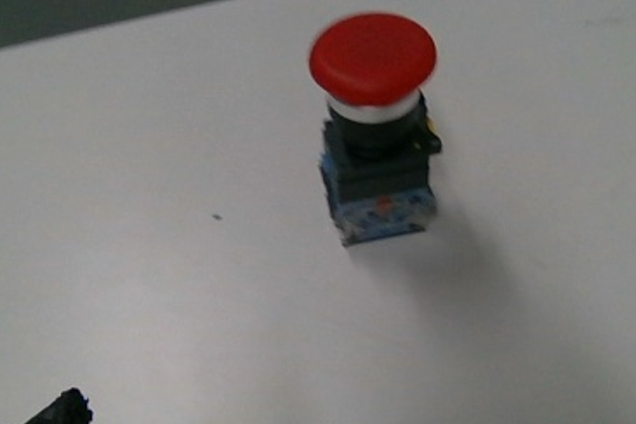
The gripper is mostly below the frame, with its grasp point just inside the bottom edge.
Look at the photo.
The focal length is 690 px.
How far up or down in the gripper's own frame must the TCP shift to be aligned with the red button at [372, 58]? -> Move the gripper 2.0 cm up.
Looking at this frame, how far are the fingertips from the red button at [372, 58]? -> Looks like 12.6 cm.
